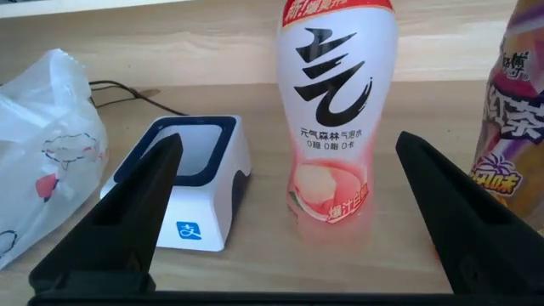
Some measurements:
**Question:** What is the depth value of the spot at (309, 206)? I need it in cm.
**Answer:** 19.1

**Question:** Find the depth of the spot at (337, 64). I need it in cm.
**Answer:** 12.9

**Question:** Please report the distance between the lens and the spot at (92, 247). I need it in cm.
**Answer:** 6.7

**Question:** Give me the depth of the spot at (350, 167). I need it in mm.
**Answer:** 169

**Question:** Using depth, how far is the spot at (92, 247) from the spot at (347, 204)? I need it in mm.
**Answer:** 149

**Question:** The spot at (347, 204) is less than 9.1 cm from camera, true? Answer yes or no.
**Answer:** no

